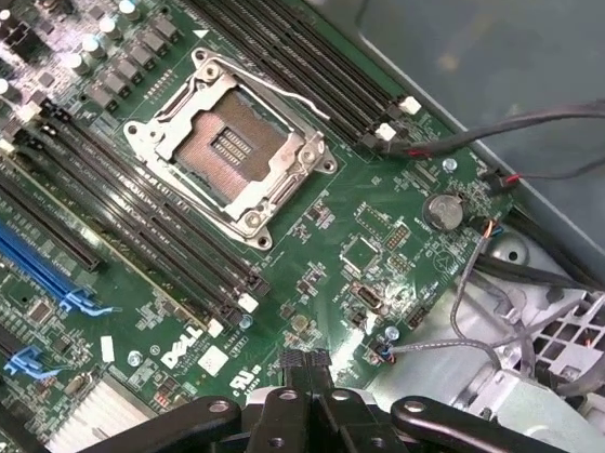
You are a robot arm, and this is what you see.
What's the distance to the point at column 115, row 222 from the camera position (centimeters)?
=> 22.6 centimeters
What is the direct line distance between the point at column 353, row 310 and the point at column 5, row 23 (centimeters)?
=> 24.0 centimeters
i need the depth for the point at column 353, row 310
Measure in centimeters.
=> 23.7 centimeters
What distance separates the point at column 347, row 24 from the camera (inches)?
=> 9.4 inches
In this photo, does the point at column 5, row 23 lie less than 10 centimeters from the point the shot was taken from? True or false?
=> false
